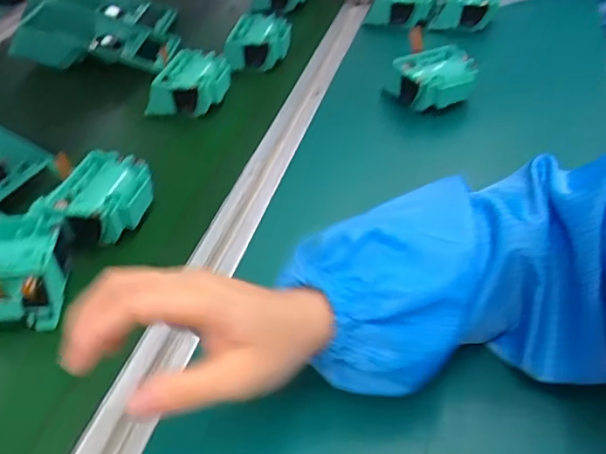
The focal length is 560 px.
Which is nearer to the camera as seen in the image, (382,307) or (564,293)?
(382,307)

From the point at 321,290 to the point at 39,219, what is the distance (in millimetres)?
241

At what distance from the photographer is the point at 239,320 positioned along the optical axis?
26.2 cm

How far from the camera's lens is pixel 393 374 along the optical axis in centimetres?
31.6

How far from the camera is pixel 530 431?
0.341 metres

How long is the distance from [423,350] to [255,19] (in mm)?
493

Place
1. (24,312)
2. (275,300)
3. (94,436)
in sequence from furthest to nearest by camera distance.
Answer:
1. (24,312)
2. (94,436)
3. (275,300)

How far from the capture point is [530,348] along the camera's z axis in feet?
1.124

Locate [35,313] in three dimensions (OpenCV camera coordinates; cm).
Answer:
(-18.5, 6.0, 39.1)

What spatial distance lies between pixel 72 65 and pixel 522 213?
0.563 m

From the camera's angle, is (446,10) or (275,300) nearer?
(275,300)

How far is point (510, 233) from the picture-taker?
333 mm

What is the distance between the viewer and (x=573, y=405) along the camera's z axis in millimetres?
337

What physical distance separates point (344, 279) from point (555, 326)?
136 mm

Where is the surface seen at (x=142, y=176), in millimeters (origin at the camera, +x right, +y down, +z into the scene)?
(-131, -41, 461)

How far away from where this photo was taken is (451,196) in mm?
371

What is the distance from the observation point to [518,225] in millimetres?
336

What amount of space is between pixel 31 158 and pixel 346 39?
0.416 m

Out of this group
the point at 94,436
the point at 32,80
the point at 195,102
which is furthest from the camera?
the point at 32,80

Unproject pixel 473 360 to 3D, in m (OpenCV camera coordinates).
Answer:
(0.107, 0.084, 0.355)

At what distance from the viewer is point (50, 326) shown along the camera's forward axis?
0.393 metres

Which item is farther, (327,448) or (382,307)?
(327,448)

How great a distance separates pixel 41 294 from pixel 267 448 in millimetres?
190
